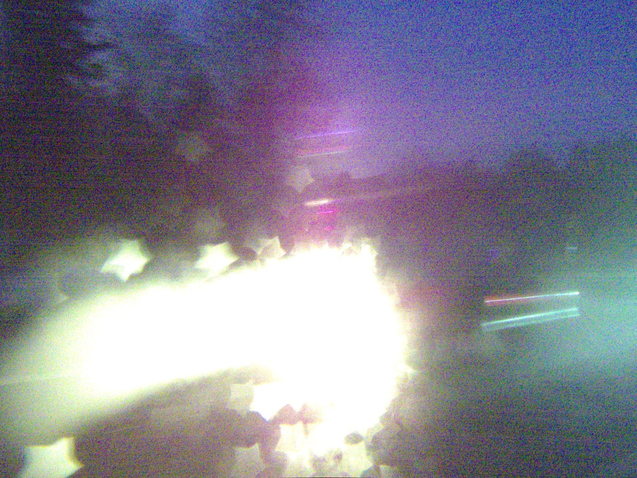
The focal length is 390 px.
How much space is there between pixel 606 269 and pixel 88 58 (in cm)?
2327

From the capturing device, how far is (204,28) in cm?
121

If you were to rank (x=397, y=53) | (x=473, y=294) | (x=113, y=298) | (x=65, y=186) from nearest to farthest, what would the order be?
(x=397, y=53) < (x=473, y=294) < (x=113, y=298) < (x=65, y=186)

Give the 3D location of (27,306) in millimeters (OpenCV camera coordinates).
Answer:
(-5970, 1323, 8228)

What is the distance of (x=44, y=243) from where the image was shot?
12.7 meters

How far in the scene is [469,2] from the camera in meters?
1.09

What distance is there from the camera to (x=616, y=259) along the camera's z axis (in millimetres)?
21209

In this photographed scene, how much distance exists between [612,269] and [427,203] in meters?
37.7

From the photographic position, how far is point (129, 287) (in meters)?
11.5

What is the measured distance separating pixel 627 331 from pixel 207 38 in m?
7.04

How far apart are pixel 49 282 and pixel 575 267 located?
20.7 meters

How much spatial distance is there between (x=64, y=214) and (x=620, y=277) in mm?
24243

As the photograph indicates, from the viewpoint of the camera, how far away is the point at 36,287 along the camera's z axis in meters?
10.0

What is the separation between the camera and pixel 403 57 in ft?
4.00

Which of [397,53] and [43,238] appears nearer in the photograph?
[397,53]

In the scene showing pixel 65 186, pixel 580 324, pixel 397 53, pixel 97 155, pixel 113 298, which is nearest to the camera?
pixel 397 53

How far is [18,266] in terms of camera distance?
11.8 m

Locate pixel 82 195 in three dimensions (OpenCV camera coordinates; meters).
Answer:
(-7.72, -1.37, 13.09)

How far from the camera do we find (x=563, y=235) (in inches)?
1701

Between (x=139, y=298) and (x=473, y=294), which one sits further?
(x=139, y=298)

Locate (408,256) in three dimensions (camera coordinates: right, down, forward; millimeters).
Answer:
(1209, 232, 5227)

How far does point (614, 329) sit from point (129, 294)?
11001 millimetres
